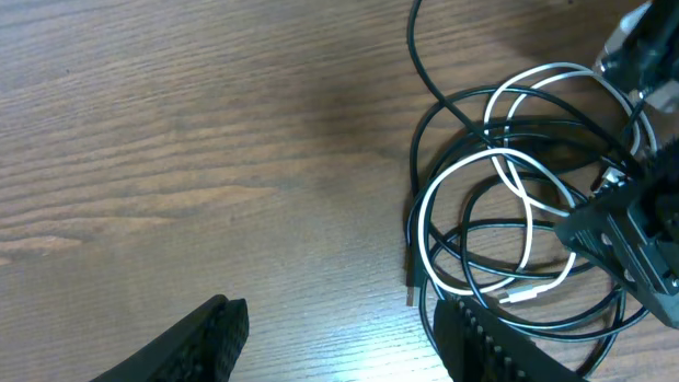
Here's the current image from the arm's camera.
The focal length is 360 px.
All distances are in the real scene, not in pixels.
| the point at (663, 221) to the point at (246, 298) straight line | 242 millimeters. |
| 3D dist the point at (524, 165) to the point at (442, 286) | 102 millimeters. |
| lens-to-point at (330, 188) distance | 267 millimeters. |
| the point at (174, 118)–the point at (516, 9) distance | 281 millimeters. |
